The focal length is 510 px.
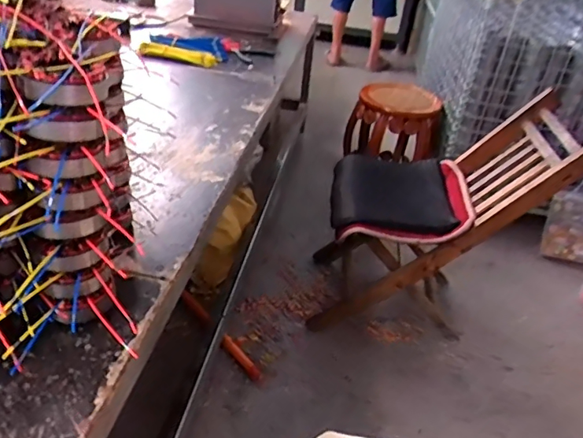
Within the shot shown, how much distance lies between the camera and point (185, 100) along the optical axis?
1.256 metres

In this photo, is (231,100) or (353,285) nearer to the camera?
(231,100)

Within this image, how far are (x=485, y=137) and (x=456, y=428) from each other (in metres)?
0.773

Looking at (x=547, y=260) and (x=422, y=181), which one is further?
(x=547, y=260)

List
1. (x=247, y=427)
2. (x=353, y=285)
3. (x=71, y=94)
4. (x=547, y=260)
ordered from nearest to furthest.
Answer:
(x=71, y=94) → (x=247, y=427) → (x=353, y=285) → (x=547, y=260)

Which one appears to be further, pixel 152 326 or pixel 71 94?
pixel 152 326

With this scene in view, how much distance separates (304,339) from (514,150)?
73.0 centimetres

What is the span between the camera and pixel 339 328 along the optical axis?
1.371 m

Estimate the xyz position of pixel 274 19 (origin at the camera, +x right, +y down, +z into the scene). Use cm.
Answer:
(-5.8, -66.4, 169.6)

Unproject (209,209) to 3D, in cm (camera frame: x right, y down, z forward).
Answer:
(-14.0, -1.7, 87.1)

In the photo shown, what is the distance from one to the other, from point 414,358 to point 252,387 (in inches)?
16.83

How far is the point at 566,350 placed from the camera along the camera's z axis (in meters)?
1.377

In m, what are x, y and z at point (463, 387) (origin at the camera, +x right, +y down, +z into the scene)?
(0.427, 0.417, 1.269)

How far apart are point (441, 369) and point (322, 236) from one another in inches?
22.67

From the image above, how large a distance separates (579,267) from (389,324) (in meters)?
0.717

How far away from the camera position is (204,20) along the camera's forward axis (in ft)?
5.675

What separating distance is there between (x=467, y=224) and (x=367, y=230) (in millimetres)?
232

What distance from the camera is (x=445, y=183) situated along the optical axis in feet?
4.348

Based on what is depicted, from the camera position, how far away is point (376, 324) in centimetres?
139.5

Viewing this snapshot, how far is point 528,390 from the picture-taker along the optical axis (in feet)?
4.200

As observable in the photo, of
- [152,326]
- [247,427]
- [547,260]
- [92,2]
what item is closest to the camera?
[152,326]

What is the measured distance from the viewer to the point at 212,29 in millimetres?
1742

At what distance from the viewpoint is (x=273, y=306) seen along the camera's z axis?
1.424 m
